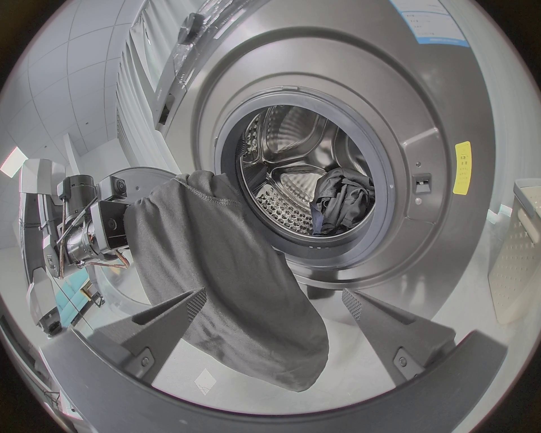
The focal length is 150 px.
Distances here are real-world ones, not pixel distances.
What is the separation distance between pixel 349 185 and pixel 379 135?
0.248 metres

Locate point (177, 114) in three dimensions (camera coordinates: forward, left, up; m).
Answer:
(0.242, 0.200, 0.218)

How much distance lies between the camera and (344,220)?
0.298m

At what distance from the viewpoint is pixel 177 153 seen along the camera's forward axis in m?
0.334

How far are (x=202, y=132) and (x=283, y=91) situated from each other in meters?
0.188

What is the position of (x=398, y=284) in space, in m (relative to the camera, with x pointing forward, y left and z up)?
(0.187, -0.221, -0.119)

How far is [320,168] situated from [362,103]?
0.342m

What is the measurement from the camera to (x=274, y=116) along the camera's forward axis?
0.427m

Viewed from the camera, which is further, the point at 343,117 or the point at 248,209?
the point at 248,209

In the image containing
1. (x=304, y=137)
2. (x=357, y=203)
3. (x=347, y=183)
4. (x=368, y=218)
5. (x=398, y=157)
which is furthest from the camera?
(x=304, y=137)

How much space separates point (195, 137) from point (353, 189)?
36.9 centimetres

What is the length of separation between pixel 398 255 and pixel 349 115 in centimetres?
20.1

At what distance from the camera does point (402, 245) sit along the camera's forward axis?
0.159m

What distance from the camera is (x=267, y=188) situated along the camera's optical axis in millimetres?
584

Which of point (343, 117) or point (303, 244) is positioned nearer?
point (343, 117)

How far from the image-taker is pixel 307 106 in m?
0.135

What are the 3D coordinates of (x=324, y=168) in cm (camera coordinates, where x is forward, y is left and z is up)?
(43.1, -16.8, 14.8)

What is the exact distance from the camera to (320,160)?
424 mm

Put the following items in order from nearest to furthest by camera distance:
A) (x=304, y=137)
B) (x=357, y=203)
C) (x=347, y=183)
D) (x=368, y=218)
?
(x=368, y=218)
(x=357, y=203)
(x=347, y=183)
(x=304, y=137)

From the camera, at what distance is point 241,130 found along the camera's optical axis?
23.4 cm

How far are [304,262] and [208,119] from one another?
0.346 meters

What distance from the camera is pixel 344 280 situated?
26.9 cm

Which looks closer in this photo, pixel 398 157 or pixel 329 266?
pixel 398 157
